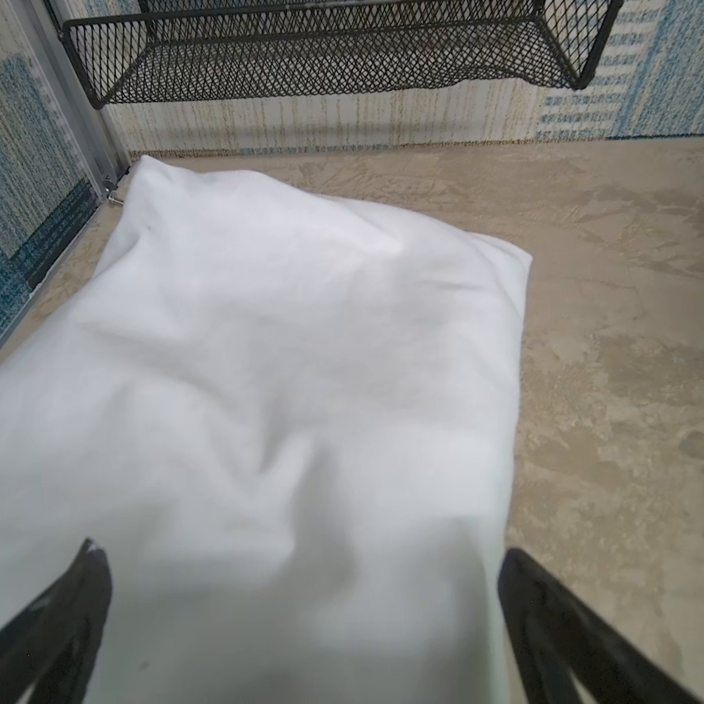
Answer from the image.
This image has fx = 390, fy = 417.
the white pillow @ column 249, row 366 distance (gripper tips) = 74 mm
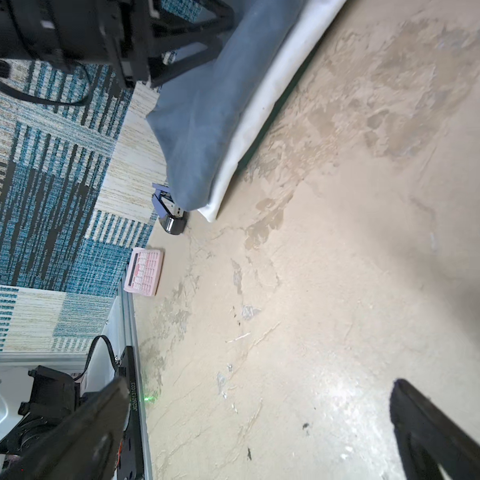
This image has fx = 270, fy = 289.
the white folded cloth @ column 266, row 95 distance (gripper tips) = 224 mm
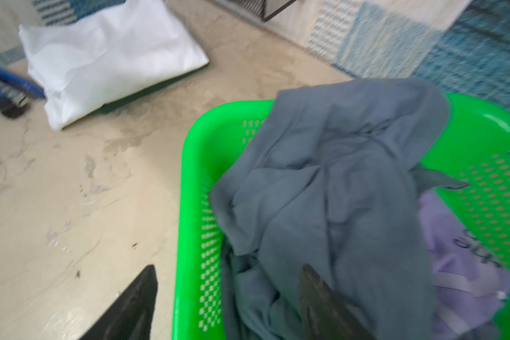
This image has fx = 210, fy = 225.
the purple shirt @ column 458, row 270 distance (gripper tips) = 230 mm
